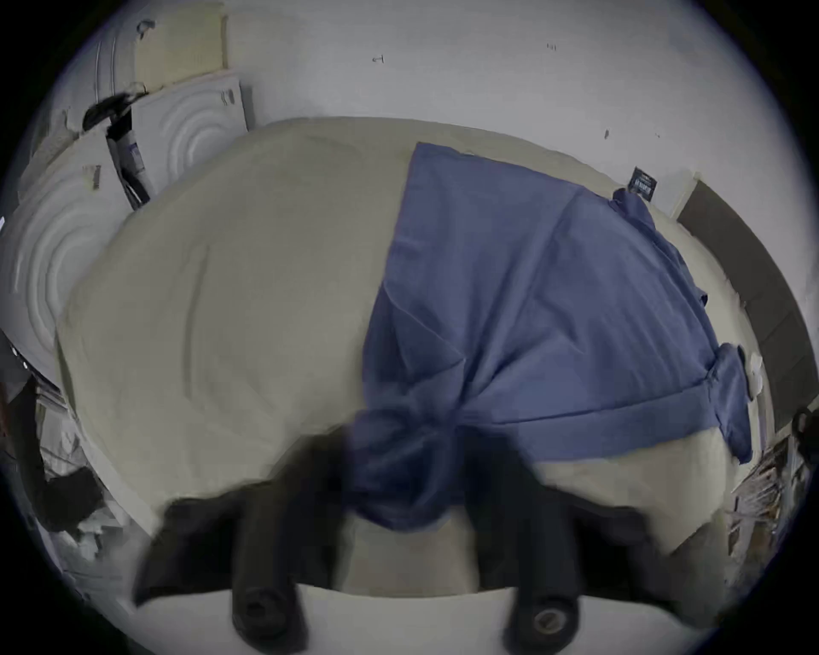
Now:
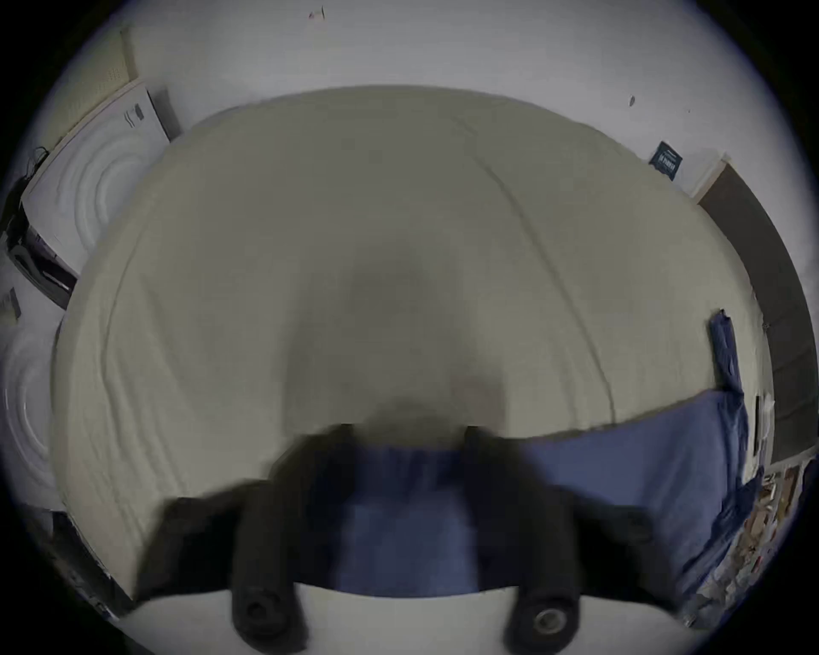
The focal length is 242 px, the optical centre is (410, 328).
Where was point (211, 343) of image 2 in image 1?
[340, 173]
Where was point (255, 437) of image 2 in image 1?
[362, 188]
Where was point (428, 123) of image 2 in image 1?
[448, 139]
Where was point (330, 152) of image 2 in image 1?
[394, 141]
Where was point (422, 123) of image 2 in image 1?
[444, 139]
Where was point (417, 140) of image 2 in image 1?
[441, 143]
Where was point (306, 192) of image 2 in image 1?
[386, 149]
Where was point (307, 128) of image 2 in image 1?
[377, 132]
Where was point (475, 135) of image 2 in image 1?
[474, 146]
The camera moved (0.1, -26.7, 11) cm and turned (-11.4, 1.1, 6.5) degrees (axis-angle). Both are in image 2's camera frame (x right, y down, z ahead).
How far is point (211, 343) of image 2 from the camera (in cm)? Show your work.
Same point in image 1: (340, 173)
Lens distortion: too large to triangulate
Depth ≈ 12.5 cm
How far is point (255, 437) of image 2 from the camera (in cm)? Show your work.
Same point in image 1: (362, 188)
Lens distortion: too large to triangulate
Depth ≈ 10.7 cm
